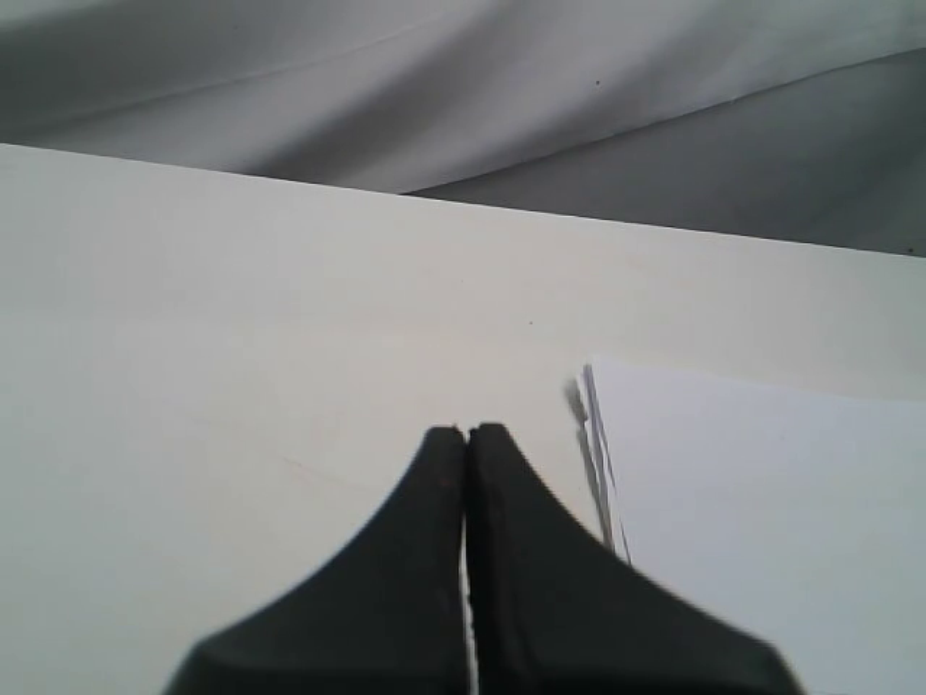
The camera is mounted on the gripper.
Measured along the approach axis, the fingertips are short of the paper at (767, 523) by 20.8 cm.
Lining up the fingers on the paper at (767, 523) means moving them 15.6 cm right and 15.8 cm down.
